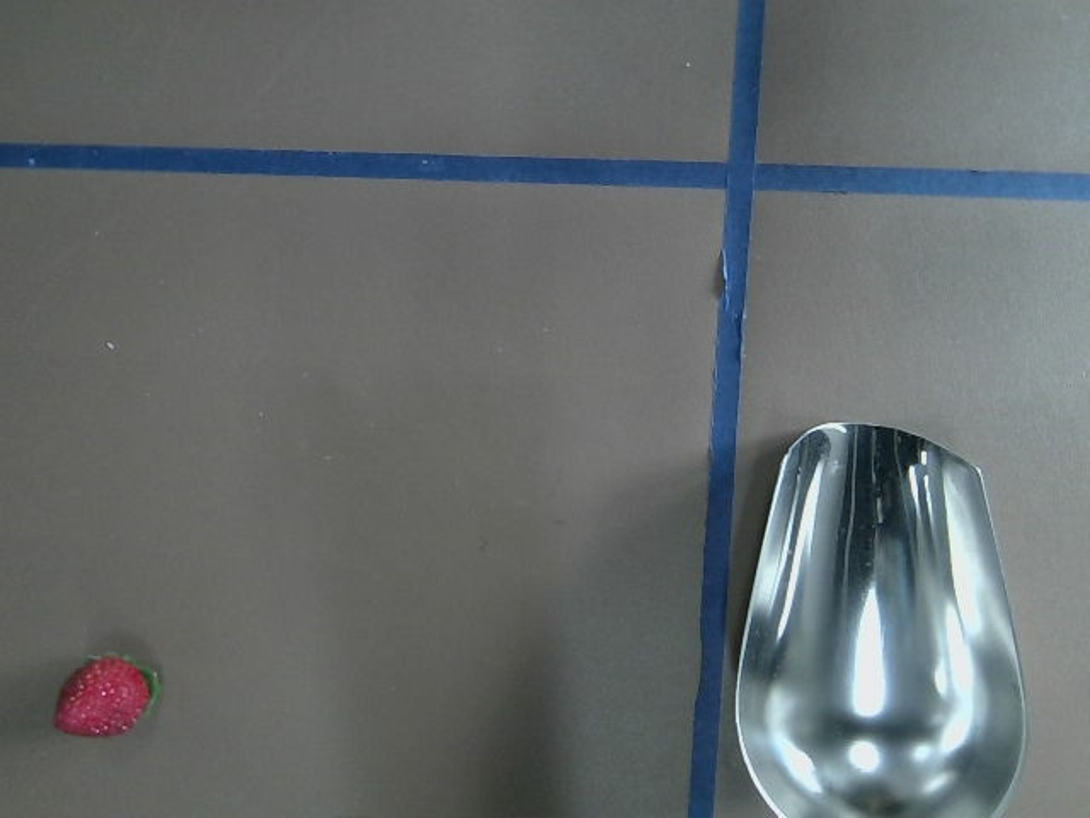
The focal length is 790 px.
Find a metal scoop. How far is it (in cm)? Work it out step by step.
Location: (877, 624)
Endpoints: (746, 620), (1012, 620)
Apparent span = 1012 − 746 = 266 px
Actual span ≈ 9.5 cm
Depth = focal length × actual span ÷ apparent span = 790 × 9.5 ÷ 266 = 28.2 cm
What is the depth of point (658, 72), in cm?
30.3
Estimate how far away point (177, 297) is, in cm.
32.1
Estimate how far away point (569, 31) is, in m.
0.305
